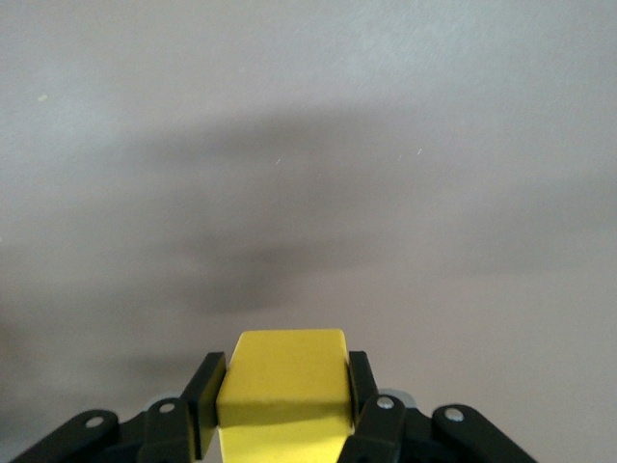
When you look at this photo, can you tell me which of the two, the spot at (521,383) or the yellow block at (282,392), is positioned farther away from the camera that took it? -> The spot at (521,383)
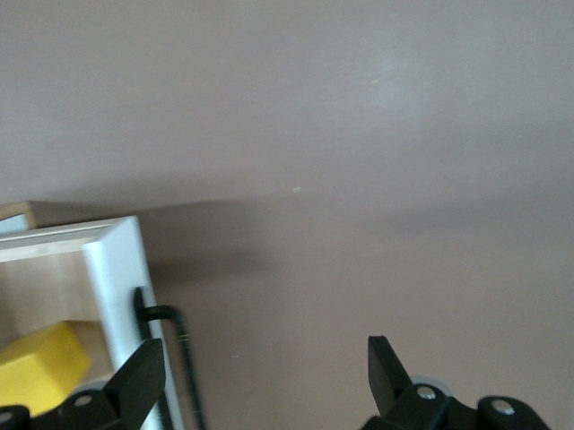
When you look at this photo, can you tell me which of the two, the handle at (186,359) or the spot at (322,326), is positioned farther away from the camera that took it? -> The spot at (322,326)
